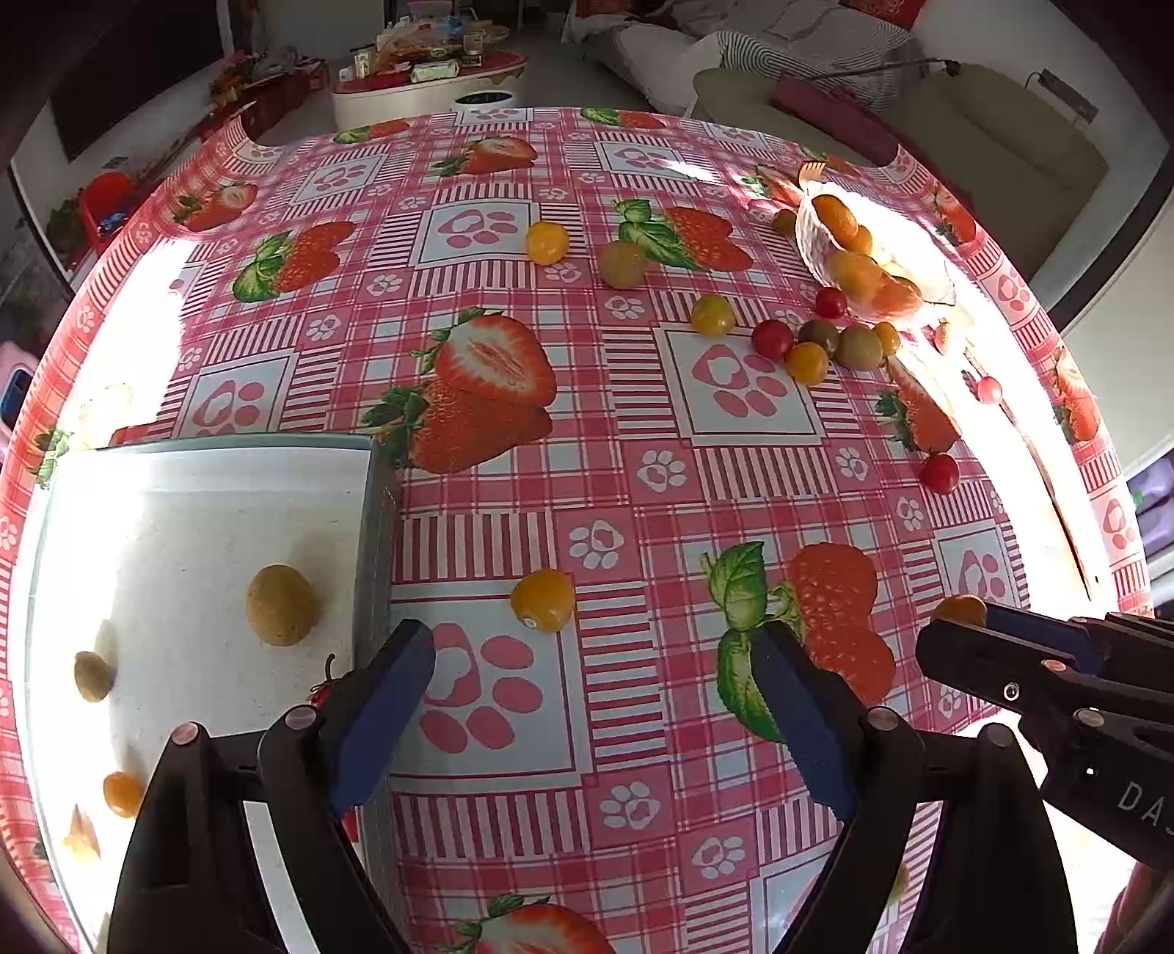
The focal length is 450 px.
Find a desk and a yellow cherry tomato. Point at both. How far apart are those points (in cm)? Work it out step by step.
Desk: pixel (588, 456), depth ≈ 17.3 cm
Yellow cherry tomato: pixel (544, 599), depth ≈ 14.0 cm
Offset in the image plane ≈ 5.0 cm
Depth offset = 17.3 - 14.0 = 3.3 cm
Total distance = √(offset in the image plane² + depth offset²) = √(5.0² + 3.3²) = 6.0 cm
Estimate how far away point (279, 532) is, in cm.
14.4
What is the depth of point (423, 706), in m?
0.130
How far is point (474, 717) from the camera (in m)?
0.131
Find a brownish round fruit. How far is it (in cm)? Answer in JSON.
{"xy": [281, 604], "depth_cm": 11.5}
